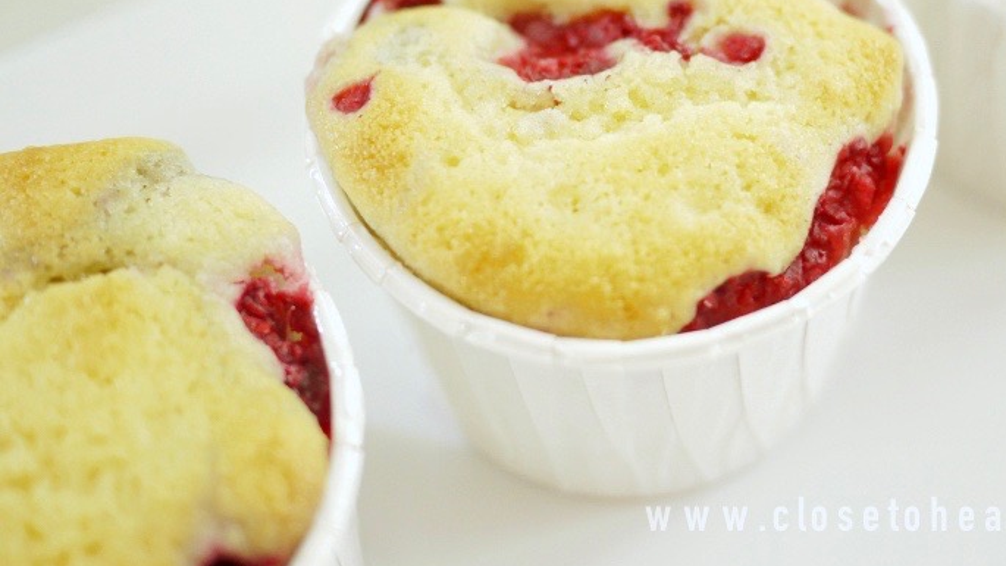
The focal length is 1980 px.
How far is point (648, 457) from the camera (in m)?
0.20
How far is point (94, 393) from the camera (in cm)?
17.2
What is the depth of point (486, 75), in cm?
19.7
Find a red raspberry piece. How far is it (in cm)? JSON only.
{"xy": [823, 240], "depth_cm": 19.1}
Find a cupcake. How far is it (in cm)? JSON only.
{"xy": [620, 159], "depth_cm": 18.9}
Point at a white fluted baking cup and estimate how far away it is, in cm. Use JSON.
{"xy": [651, 378], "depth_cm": 18.5}
